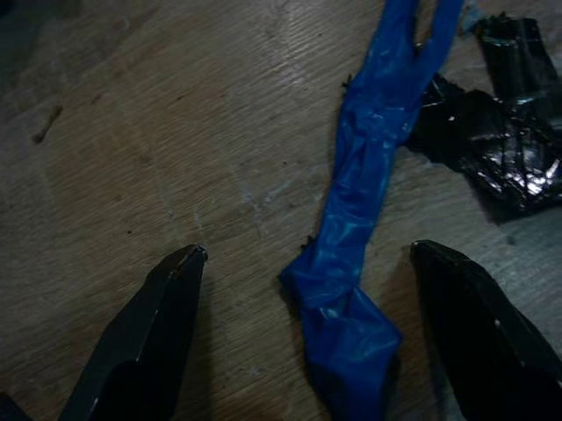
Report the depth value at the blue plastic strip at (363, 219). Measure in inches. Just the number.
4.1
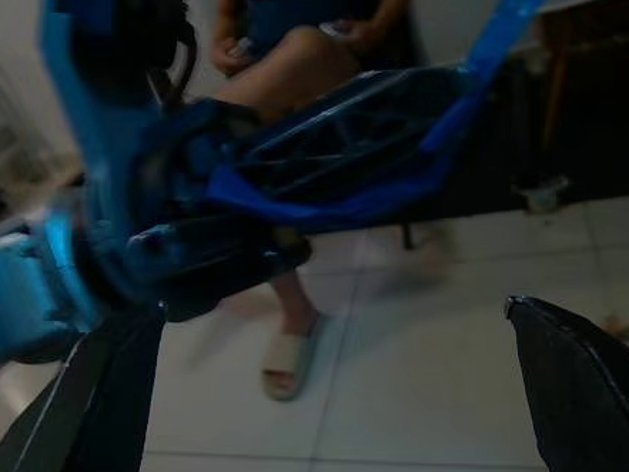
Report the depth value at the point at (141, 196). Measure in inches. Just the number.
7.0
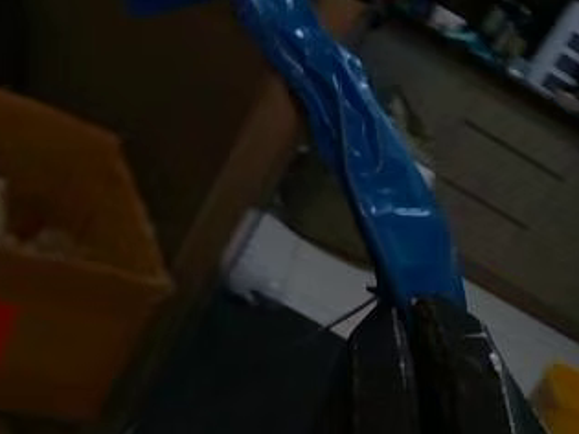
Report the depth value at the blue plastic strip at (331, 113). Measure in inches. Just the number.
4.9
